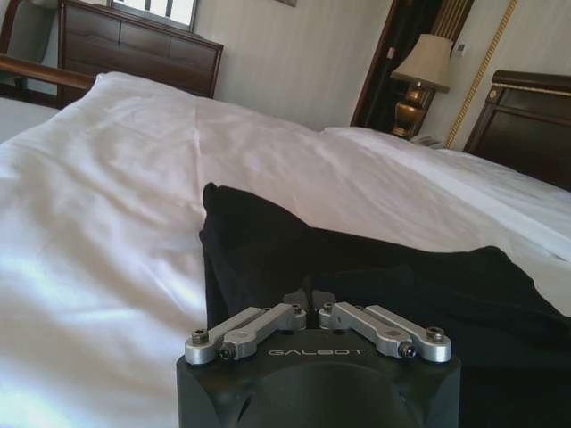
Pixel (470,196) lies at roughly 1.0 metres from the camera.
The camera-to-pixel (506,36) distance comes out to 2.2 metres.
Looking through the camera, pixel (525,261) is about 0.7 metres away.
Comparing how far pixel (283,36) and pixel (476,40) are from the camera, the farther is pixel (283,36).
